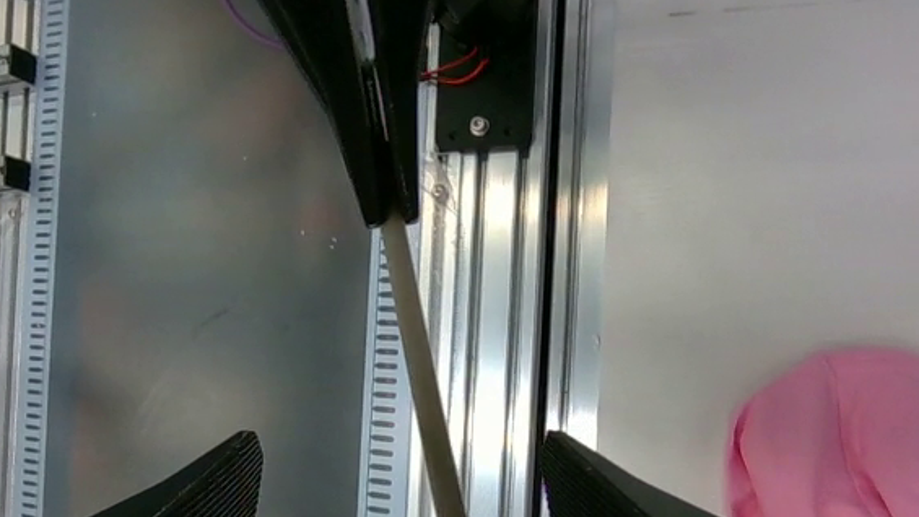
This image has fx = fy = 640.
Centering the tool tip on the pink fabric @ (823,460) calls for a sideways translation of 24.2 cm right.
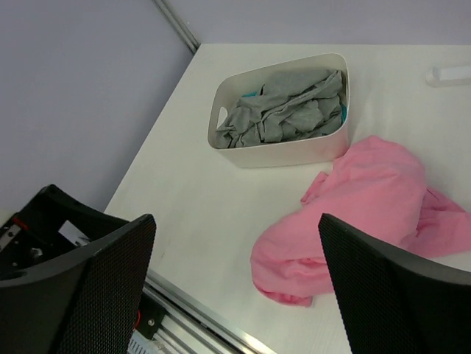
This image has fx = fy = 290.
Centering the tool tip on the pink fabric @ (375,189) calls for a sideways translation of 21.4 cm right.
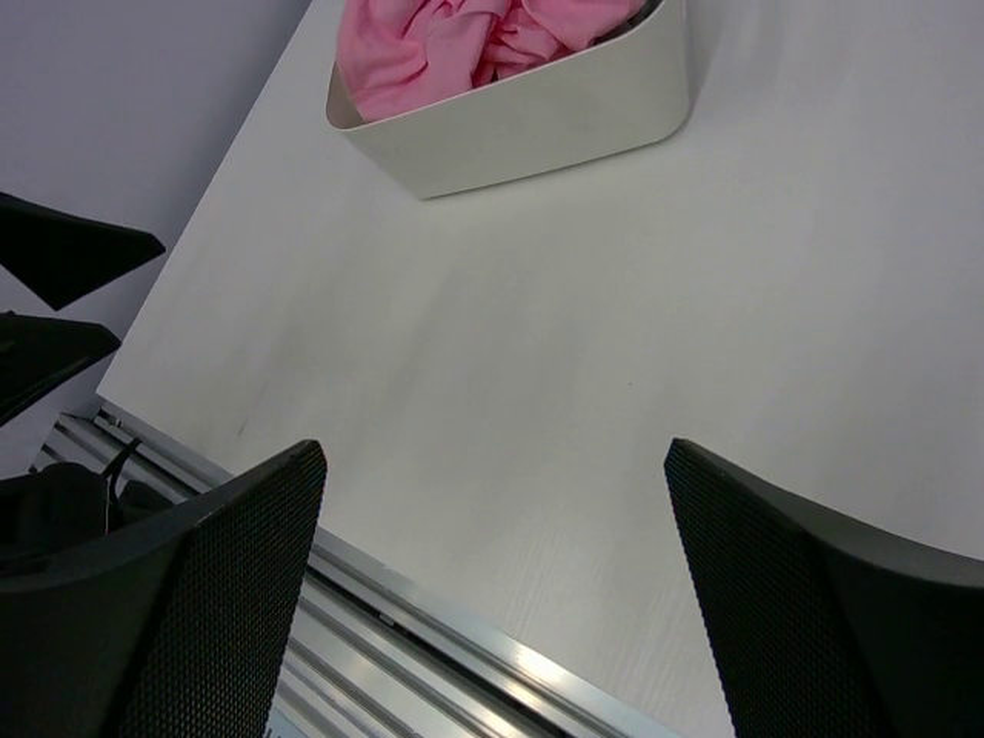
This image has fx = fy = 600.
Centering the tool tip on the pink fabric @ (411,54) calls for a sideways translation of 6.3 cm left.
